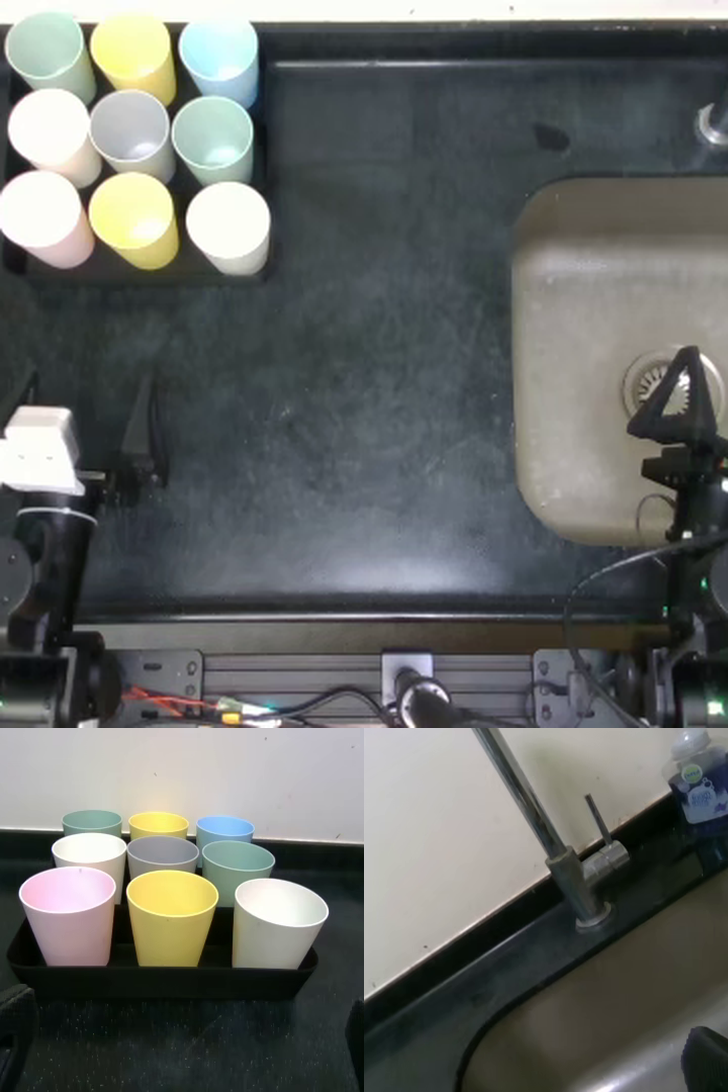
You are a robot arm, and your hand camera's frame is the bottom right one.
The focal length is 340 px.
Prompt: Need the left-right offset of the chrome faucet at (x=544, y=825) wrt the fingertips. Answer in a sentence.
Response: To be in line with the chrome faucet at (x=544, y=825), the fingertips should slide 24 mm to the right.

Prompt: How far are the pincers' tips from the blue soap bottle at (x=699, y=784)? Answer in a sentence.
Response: The separation between the fingertips and the blue soap bottle at (x=699, y=784) measures 430 mm.

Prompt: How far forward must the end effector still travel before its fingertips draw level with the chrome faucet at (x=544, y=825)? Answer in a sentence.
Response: For the fingertips to be even with the chrome faucet at (x=544, y=825), the arm must advance 308 mm.

